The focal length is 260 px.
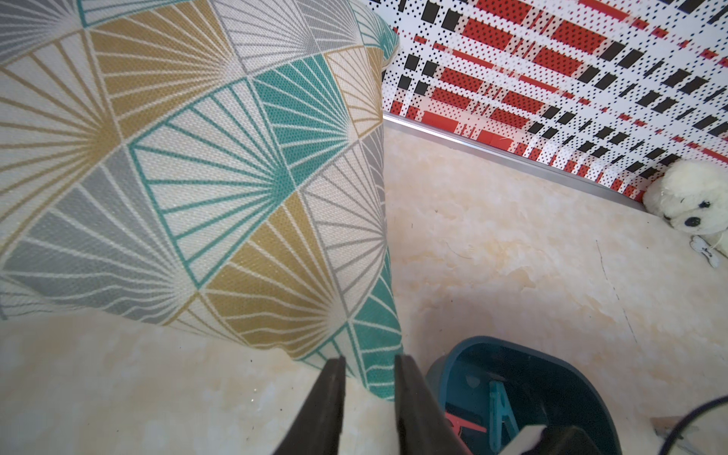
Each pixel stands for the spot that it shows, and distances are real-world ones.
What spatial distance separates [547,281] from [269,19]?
431 mm

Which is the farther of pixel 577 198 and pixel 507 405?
pixel 577 198

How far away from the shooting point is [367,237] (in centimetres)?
17.0

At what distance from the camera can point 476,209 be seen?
0.39 metres

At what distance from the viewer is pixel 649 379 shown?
32.8 cm

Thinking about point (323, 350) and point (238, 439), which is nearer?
point (323, 350)

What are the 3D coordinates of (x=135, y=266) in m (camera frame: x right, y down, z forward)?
(-0.111, 0.018, 0.127)

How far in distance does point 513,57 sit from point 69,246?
0.51 m

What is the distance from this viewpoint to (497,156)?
0.48 meters

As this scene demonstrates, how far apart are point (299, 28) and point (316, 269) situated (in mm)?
181

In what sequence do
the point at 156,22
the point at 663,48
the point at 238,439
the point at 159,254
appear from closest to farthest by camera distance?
the point at 159,254 < the point at 156,22 < the point at 238,439 < the point at 663,48

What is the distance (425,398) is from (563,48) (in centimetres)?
48.3

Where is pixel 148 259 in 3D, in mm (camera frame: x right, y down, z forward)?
(-105, 15, 127)

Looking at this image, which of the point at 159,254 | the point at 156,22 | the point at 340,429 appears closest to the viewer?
the point at 340,429

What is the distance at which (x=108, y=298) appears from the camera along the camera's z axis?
0.441 ft

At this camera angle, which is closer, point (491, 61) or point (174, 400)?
point (174, 400)

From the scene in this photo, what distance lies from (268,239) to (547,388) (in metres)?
0.32

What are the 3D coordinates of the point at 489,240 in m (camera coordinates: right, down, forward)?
(0.182, 0.018, 0.370)

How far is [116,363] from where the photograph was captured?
21.6 cm

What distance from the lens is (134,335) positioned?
22.7 cm

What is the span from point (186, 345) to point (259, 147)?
19.2cm

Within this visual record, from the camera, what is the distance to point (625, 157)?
48.6 centimetres

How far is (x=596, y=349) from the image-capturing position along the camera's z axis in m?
0.33
